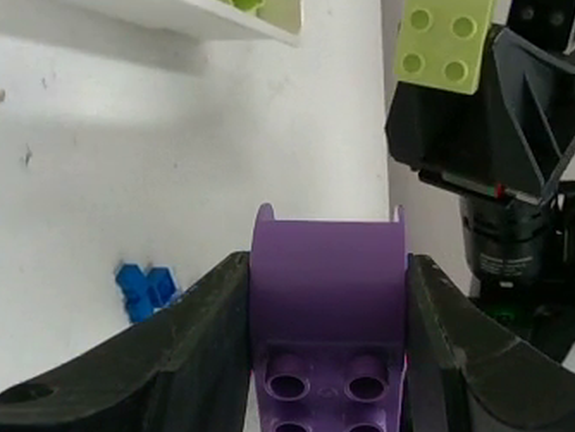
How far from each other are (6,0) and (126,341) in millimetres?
228

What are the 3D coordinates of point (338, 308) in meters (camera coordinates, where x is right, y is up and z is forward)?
(0.010, -0.019, 0.137)

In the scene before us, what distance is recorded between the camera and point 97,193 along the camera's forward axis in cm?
33.0

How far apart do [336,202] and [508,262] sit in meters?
0.256

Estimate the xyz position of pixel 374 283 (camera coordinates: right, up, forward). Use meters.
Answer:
(0.018, -0.013, 0.135)

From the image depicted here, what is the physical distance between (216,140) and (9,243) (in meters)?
0.170

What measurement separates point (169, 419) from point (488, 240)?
0.327m

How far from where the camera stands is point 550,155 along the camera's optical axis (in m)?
0.299

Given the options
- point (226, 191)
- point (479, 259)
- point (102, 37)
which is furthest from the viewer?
point (226, 191)

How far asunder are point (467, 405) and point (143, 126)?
31.2cm

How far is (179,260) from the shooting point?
391 mm

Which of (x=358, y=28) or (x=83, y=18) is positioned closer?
(x=83, y=18)

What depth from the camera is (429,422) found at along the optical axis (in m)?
0.099

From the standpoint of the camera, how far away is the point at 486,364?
3.30 inches

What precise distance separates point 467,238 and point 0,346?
9.92 inches

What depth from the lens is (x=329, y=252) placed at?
13.9 cm

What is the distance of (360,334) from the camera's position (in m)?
0.137

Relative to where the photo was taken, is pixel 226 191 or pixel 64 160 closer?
pixel 64 160

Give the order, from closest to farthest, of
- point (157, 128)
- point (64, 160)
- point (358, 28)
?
1. point (64, 160)
2. point (157, 128)
3. point (358, 28)

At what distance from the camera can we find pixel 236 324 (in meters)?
0.122

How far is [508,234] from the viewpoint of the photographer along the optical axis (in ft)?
1.214

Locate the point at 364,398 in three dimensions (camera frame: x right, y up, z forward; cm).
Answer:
(1.6, -3.8, 14.0)

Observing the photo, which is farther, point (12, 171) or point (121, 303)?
point (121, 303)
